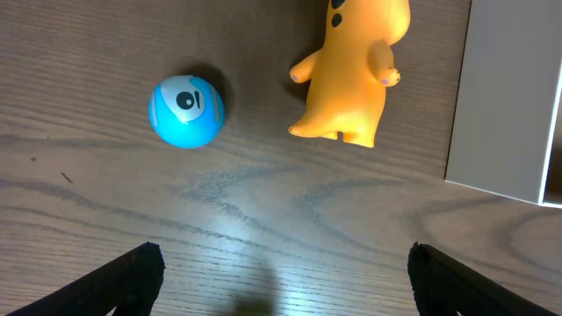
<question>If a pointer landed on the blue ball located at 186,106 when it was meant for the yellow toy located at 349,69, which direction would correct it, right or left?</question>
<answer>Right</answer>
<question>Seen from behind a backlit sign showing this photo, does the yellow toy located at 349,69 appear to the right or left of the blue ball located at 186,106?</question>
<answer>Left</answer>
